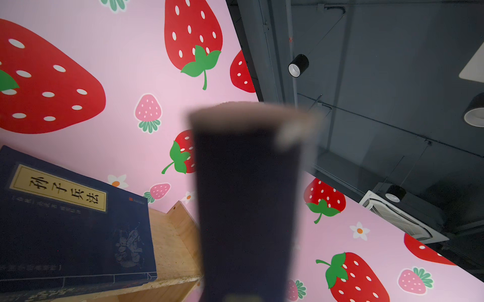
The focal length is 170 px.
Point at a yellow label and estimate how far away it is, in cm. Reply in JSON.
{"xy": [34, 181], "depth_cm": 17.9}
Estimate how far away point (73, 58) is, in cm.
31.5
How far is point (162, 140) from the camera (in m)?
0.51
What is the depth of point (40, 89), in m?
0.30
